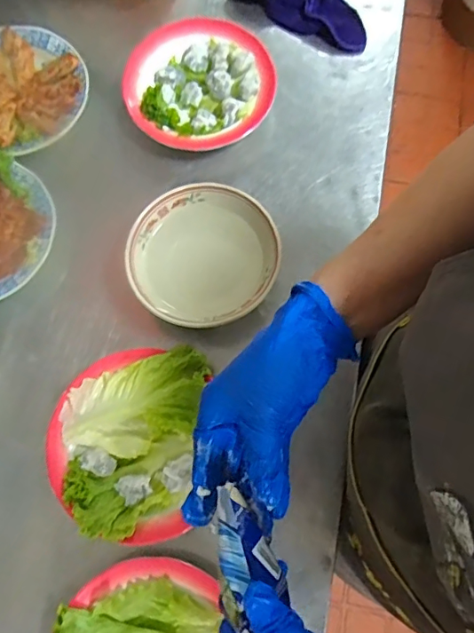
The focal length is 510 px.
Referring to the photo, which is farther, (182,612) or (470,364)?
(182,612)

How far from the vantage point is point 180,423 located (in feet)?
1.515

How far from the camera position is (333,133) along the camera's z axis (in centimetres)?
57.6

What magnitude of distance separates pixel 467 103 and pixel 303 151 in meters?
1.085

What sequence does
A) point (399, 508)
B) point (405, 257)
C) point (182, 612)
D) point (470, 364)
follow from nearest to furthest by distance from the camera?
point (470, 364) → point (405, 257) → point (399, 508) → point (182, 612)

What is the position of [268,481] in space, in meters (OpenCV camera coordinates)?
(0.019, 0.100, 0.310)

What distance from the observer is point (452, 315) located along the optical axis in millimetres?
242

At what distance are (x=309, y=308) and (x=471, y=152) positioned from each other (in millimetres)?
142

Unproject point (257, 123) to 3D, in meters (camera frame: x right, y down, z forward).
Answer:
(0.023, -0.212, 0.562)

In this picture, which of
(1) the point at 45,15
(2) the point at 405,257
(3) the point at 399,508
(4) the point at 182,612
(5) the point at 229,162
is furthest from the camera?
(1) the point at 45,15

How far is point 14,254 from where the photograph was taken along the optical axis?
20.22 inches

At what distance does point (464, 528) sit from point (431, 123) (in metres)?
1.358

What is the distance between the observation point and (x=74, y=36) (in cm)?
66.2

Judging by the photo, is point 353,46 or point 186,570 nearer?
point 186,570

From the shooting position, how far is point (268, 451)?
0.309 m

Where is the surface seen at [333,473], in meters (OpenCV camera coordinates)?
(0.089, 0.146, 0.473)

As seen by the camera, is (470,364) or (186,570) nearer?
(470,364)

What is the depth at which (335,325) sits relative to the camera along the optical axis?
318 millimetres

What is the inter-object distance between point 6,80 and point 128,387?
1.244 feet

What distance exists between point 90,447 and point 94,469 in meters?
0.020

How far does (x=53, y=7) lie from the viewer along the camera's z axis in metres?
0.650

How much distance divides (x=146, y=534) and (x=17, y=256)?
296 mm

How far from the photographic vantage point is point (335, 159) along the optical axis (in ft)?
1.865
